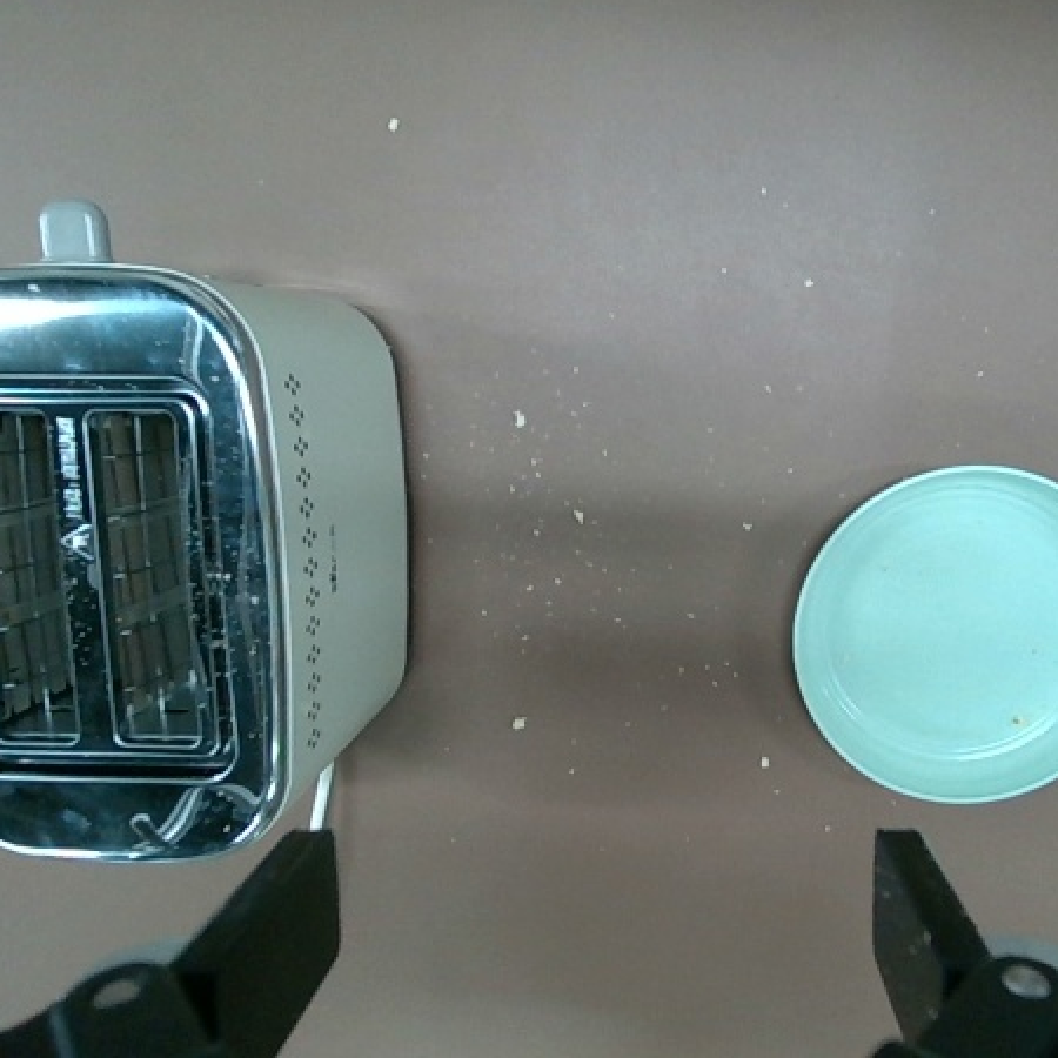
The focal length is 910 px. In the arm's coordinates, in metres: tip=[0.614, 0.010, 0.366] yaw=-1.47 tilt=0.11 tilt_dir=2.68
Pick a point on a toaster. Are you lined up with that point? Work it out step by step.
Toaster: pixel (158, 483)
Where the gripper would land: (685, 495)
Offset right in the image ≈ -0.217 m
Offset up in the image ≈ 0.035 m
Image right, in the arm's axes = (cos(yaw), sin(yaw)) = (cos(-1.47), sin(-1.47)) = (0.101, -0.995)
Image up, in the arm's axes = (-sin(yaw), cos(yaw)) = (0.995, 0.101)
Move = offset right * image right + offset up * image up = -0.217 * (0.101, -0.995) + 0.035 * (0.995, 0.101) = (0.013, 0.219) m
Goal = tip + move = (0.614, 0.010) + (0.013, 0.219) = (0.627, 0.229) m
Length of the move = sqrt(0.013^2 + 0.219^2) = 0.219 m
Lined up (within 0.02 m)? 0.219 >= 0.02, so no
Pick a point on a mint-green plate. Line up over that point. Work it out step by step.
Mint-green plate: pixel (969, 621)
Where the gripper would land: (685, 495)
Offset right in the image ≈ 0.165 m
Offset up in the image ≈ -0.076 m
Image right, in the arm's axes = (cos(yaw), sin(yaw)) = (cos(-1.47), sin(-1.47)) = (0.101, -0.995)
Image up, in the arm's axes = (-sin(yaw), cos(yaw)) = (0.995, 0.101)
Move = offset right * image right + offset up * image up = 0.165 * (0.101, -0.995) + (-0.076) * (0.995, 0.101) = (-0.059, -0.172) m
Goal = tip + move = (0.614, 0.010) + (-0.059, -0.172) = (0.555, -0.162) m
Length of the move = sqrt((-0.059)^2 + (-0.172)^2) = 0.182 m
Lined up already (within 0.02 m)? 0.182 >= 0.02, so no
